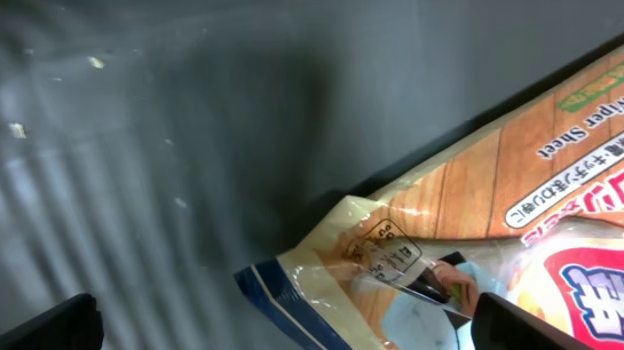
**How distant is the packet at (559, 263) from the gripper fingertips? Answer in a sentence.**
From the end effector fingertips to the packet at (559, 263) it is 0.089 meters.

